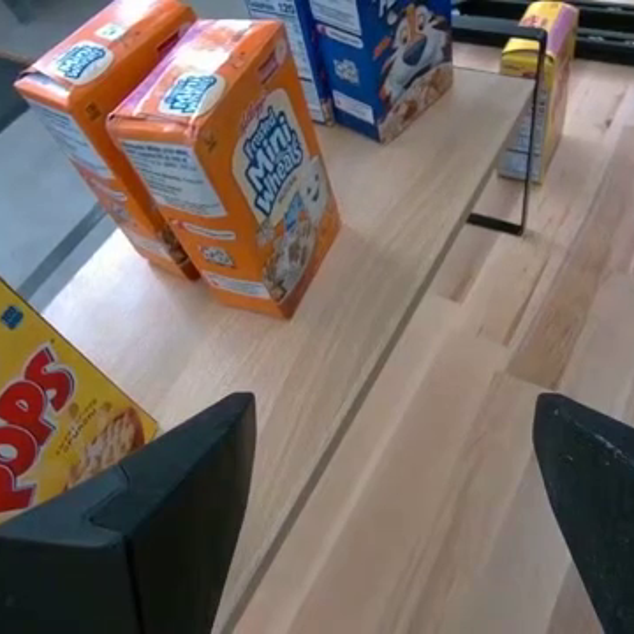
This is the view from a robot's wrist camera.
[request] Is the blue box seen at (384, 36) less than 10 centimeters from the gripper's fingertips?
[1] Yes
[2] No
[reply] [2] No
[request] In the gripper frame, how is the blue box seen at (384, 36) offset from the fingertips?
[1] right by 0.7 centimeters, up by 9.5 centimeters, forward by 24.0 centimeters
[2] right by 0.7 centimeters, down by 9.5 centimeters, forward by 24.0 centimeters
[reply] [1] right by 0.7 centimeters, up by 9.5 centimeters, forward by 24.0 centimeters
